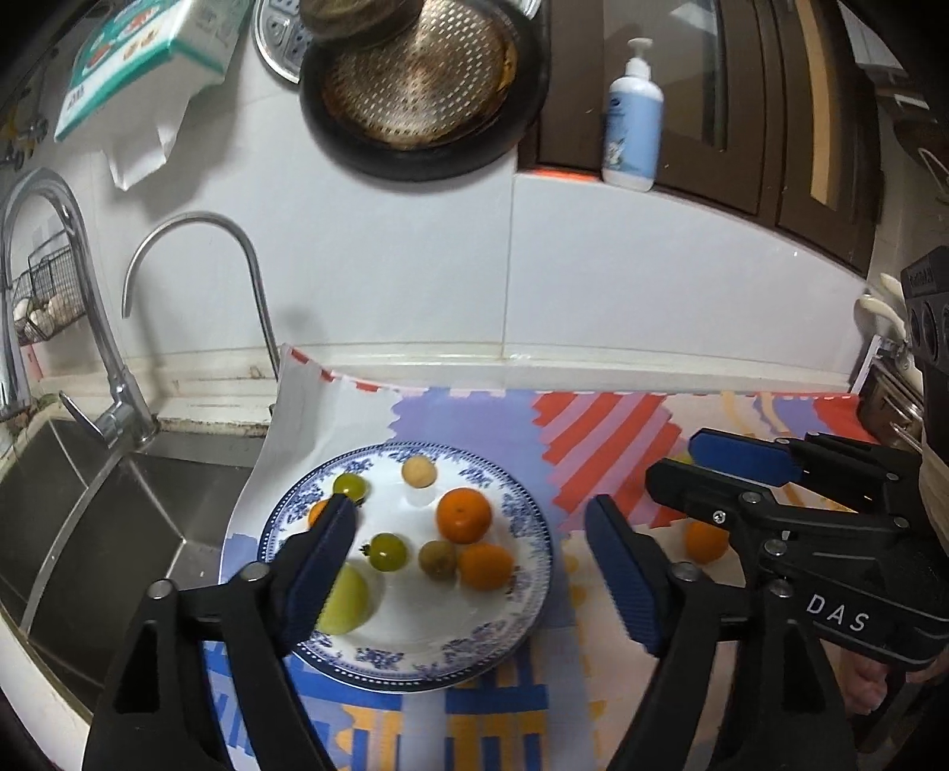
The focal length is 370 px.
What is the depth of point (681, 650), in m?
0.047
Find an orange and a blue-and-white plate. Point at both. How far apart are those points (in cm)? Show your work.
Orange: at (462, 515), depth ≈ 24.6 cm
Blue-and-white plate: at (426, 636), depth ≈ 19.7 cm
Difference across the image ≈ 7.4 cm
Depth difference = 24.6 − 19.7 = 4.9 cm
Distance = √(difference across the image² + depth difference²) = √(7.4² + 4.9²) = 8.9 cm
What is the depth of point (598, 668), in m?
0.178
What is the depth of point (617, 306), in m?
0.378
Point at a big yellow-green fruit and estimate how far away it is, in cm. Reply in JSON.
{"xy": [347, 603], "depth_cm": 18.5}
